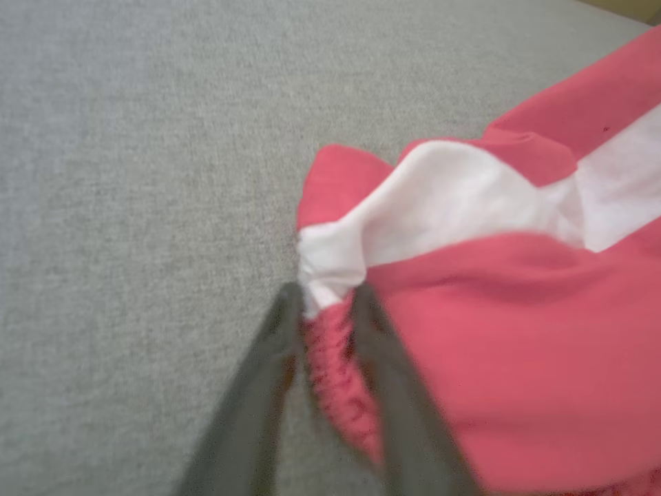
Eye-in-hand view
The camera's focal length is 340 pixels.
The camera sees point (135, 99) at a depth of 4.9 in.
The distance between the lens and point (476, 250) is 3.8 in.
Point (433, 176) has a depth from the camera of 3.8 in.
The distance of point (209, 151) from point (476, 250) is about 3.8 in.
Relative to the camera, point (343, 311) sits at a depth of 3.6 in.
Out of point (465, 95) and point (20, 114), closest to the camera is point (20, 114).
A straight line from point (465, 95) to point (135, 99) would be 6.0 in long.
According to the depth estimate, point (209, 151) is 4.8 in from the camera.
